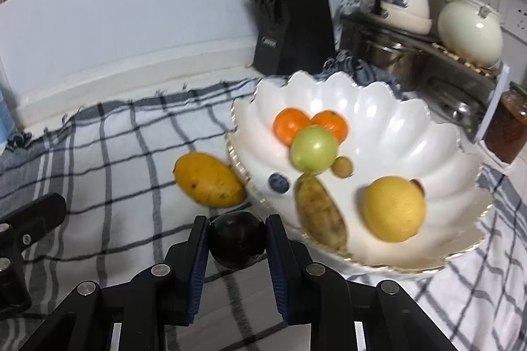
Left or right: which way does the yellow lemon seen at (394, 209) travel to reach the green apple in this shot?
Left.
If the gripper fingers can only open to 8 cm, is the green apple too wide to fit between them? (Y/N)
N.
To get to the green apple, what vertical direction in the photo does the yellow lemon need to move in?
Up.
